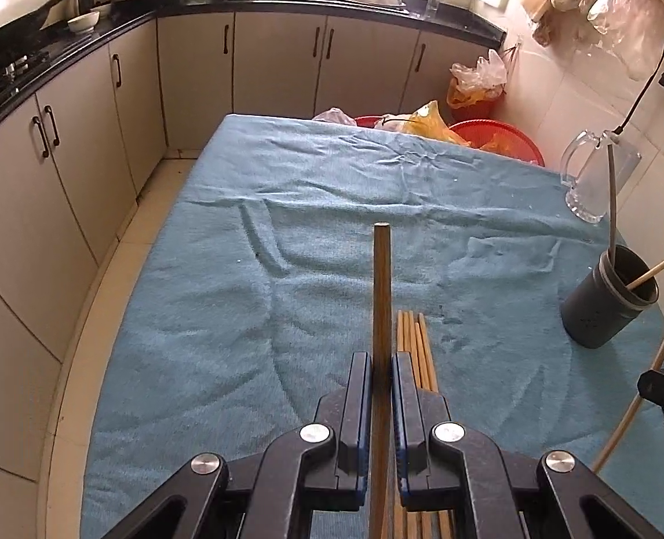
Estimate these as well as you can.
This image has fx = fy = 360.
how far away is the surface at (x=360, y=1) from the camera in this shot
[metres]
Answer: The camera is 1.172 metres from the surface at (x=360, y=1).
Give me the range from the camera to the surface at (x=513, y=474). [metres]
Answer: Roughly 0.059 metres.
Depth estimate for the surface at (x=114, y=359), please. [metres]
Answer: About 0.262 metres from the camera.
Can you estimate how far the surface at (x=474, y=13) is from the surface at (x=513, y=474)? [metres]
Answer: It comes to 1.967 metres.
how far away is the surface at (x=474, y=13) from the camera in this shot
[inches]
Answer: It's roughly 53.1 inches from the lens.
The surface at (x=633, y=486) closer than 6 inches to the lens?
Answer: No.
